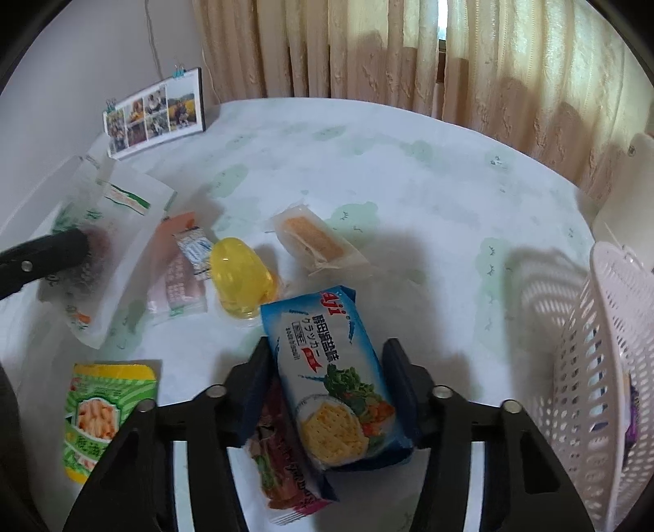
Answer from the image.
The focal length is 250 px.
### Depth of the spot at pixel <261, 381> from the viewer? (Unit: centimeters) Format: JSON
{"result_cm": 9.0}

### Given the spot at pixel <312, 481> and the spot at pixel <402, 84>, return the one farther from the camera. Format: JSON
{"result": "spot at pixel <402, 84>"}

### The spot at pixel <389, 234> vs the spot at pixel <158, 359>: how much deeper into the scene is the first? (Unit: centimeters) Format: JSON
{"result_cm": 5.9}

